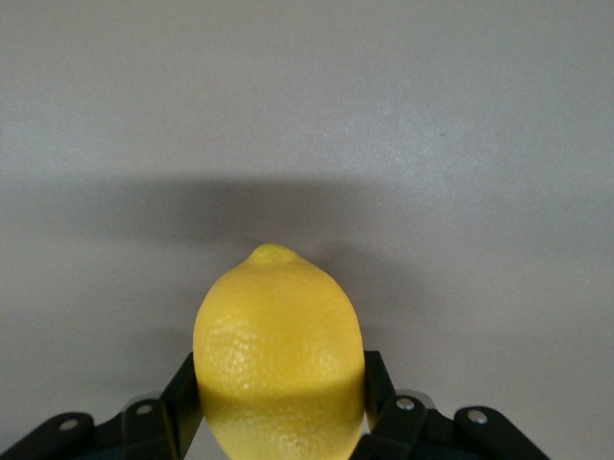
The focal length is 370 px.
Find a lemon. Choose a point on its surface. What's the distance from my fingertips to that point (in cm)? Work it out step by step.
Where the fingertips would meet: at (284, 366), depth ≈ 16.4 cm
Lemon: at (280, 358), depth ≈ 11.7 cm
Forward = object depth - fingertip depth = 11.7 - 16.4 = -4.7 cm
Right of the fingertips ≈ 0.2 cm
Down from the fingertips ≈ -1.9 cm
Straight-line distance = √(forward² + right² + down²) = √((-4.7)² + 0.2² + (-1.9)²) = 5.1 cm
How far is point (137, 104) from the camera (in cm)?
16.5
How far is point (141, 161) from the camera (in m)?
0.17
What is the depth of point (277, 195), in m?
0.17
